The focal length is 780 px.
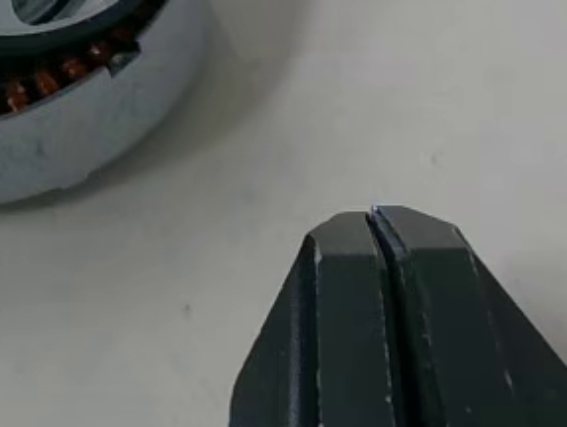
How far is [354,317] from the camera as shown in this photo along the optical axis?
0.07m

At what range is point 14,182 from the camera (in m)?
0.15

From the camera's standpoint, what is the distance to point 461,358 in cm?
6.8

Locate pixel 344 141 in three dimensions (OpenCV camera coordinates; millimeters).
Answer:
(13, -15, 162)

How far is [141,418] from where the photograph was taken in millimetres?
134

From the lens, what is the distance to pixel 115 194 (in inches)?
6.26

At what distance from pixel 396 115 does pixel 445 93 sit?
0.01 m

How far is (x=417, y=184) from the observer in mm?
155

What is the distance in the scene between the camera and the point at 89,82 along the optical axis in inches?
5.56

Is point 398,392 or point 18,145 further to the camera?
point 18,145

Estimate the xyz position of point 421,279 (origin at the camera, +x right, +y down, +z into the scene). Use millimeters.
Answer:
(13, 6, 75)

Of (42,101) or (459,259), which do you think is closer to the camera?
(459,259)

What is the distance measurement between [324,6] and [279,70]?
0.02 metres

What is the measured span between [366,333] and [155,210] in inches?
3.67

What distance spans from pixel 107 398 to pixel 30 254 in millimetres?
35

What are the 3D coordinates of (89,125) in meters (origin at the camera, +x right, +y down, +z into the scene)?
(-0.037, -0.017, 0.148)

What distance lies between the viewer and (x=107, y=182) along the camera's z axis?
0.527ft

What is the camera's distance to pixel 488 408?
0.210 feet

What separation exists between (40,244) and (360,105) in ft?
0.23

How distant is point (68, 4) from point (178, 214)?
47 millimetres

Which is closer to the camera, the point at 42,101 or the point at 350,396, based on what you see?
the point at 350,396
